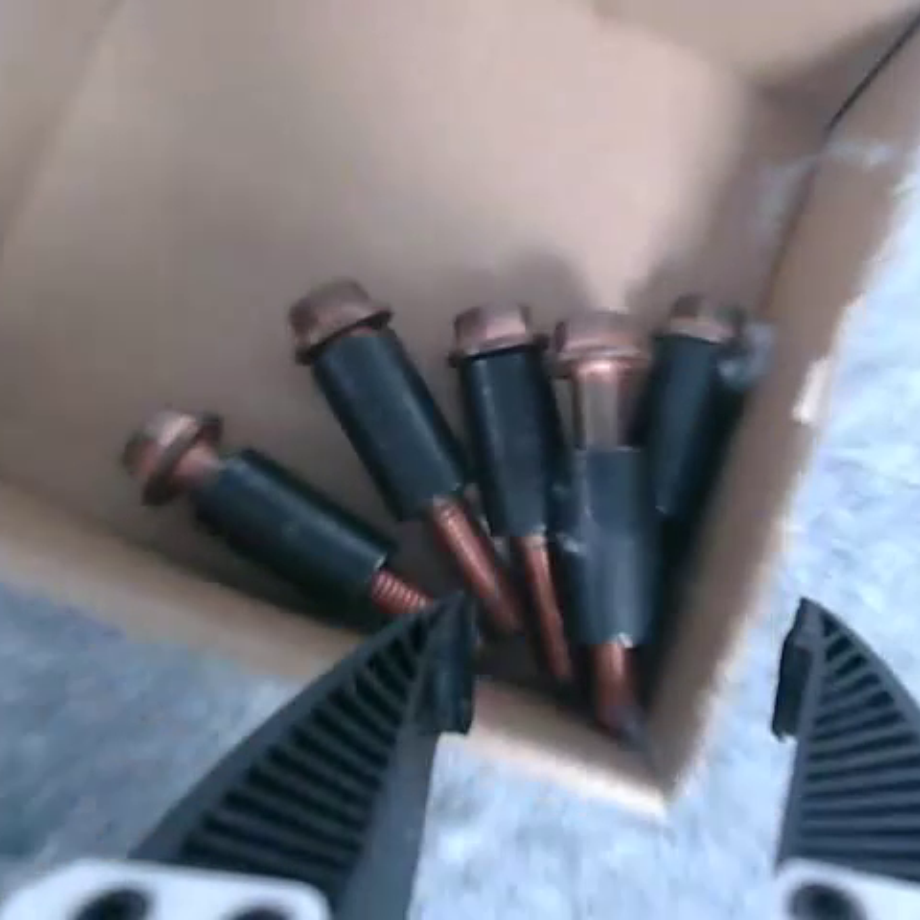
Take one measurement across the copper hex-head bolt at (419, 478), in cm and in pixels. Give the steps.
Real span: about 7.5 cm
Endpoints: (318, 286), (498, 629)
Span in pixels = sqrt((498 - 318)^2 + (629 - 286)^2) = 387 px
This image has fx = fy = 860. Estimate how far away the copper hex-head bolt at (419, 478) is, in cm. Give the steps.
Depth = focal length * real span / span in pixels = 860 * 7.5 / 387 = 16.7 cm
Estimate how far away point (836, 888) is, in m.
0.07
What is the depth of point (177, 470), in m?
0.16
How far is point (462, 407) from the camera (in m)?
0.17
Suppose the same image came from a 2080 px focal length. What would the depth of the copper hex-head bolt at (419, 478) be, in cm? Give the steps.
Depth = focal length * real span / span in pixels = 2080 * 7.5 / 387 = 40.3 cm
